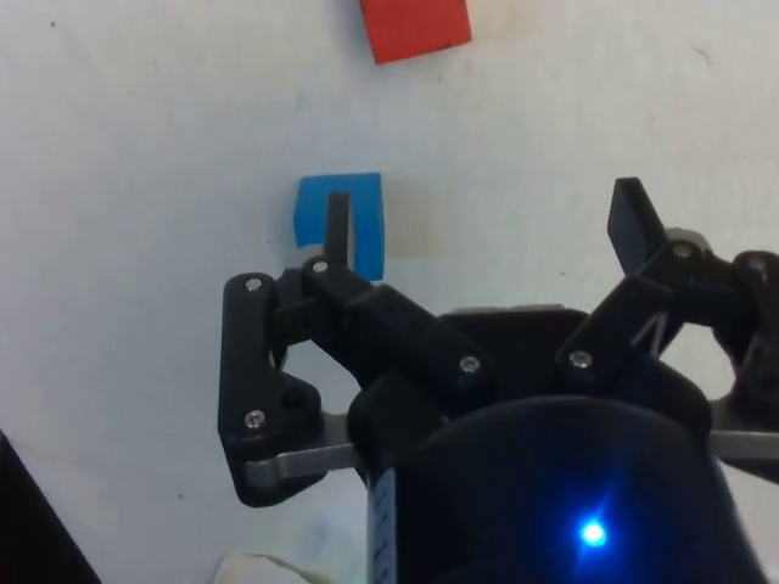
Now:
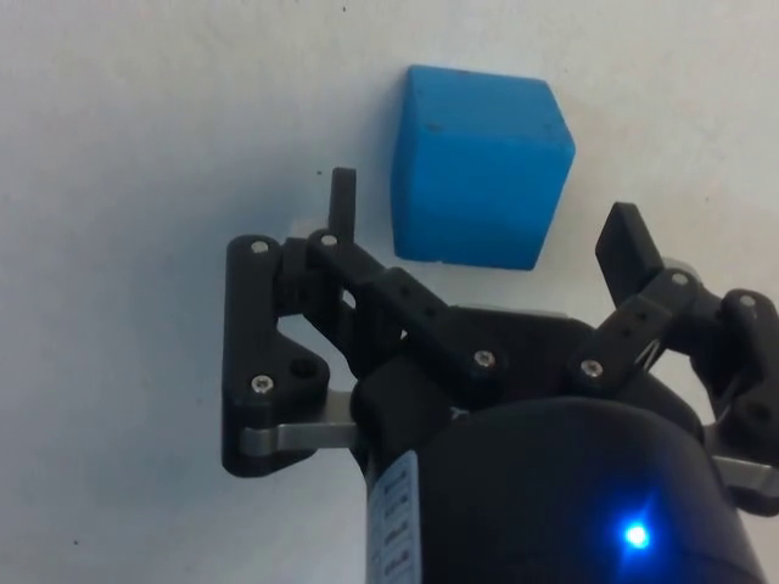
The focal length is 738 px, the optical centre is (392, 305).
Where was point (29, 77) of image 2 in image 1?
[104, 214]
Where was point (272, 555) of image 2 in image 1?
[309, 496]
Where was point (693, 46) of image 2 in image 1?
[457, 138]
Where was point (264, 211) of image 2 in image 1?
[243, 266]
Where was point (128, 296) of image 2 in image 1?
[179, 327]
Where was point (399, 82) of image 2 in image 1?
[295, 187]
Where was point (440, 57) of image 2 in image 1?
[315, 168]
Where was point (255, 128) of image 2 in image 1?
[226, 221]
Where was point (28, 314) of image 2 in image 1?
[126, 345]
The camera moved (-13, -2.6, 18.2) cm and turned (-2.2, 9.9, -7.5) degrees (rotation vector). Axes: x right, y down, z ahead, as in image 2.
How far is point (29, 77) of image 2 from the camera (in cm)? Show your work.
Same point in image 1: (104, 214)
Lens distortion: small
Corrected for the turn = (104, 214) rotated by (2.2, -9.9, 7.5) degrees = (-39, 126)
Parallax in x = -39 - 29 = -68 px
Pixels from centre = -39 - 392 = -431 px
Depth = (focal length × move right - pixels from centre × move ahead) / parallax = (738 × (-13) - (-431) × 18.2) / (-68) = (-9594 - (-7844.2)) / (-68) = -1749.8 / (-68) = 25.7 cm
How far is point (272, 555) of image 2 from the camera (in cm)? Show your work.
Same point in image 1: (309, 496)
Lens distortion: small
Corrected for the turn = (309, 496) rotated by (2.2, -9.9, 7.5) degrees = (154, 451)
Parallax in x = 154 - 272 = -118 px
Pixels from centre = 154 - 392 = -238 px
Depth = (focal length × move right - pixels from centre × move ahead) / parallax = (738 × (-13) - (-238) × 18.2) / (-118) = (-9594 - (-4331.6)) / (-118) = -5262.4 / (-118) = 44.6 cm
